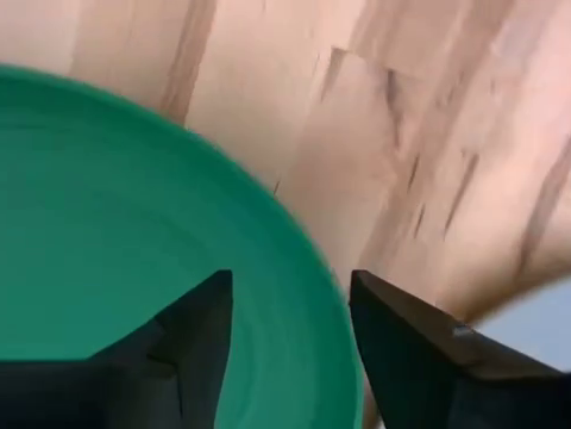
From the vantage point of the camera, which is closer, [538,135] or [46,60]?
[46,60]

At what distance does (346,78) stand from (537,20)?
0.074 m

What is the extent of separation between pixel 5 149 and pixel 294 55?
0.108 meters

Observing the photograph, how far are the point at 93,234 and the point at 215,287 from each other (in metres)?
0.083

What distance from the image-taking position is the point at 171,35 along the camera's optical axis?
5.17 inches

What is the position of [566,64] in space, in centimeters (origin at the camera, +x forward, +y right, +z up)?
(15.6, 10.8, 5.8)

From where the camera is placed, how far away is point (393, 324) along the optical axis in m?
0.081

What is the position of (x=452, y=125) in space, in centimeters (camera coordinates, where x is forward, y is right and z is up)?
(15.7, 6.6, 3.5)

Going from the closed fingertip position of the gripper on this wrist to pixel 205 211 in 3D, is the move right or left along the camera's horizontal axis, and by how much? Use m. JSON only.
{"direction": "left", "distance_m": 0.033}

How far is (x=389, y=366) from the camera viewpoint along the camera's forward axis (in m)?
0.084

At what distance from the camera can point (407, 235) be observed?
16.8cm

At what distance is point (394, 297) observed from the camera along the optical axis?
0.086 m

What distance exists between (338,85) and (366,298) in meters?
0.085

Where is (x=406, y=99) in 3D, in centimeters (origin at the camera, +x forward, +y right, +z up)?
(15.1, 4.6, 4.4)

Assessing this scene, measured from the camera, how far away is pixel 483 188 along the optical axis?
0.549 ft

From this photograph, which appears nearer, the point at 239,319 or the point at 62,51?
the point at 62,51

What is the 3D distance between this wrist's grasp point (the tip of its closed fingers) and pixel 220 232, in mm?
51

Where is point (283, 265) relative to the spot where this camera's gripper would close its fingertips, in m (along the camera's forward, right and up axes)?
(0.044, -0.003, -0.001)

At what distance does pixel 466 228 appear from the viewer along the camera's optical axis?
0.563 feet

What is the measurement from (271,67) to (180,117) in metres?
0.038

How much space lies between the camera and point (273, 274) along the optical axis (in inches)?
6.15

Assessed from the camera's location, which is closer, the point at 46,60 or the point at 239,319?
the point at 46,60

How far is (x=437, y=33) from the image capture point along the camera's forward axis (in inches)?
5.73

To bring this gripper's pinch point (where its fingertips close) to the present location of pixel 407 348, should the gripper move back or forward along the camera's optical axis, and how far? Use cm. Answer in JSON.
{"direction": "back", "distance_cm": 3.3}

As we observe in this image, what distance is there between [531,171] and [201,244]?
0.460 feet
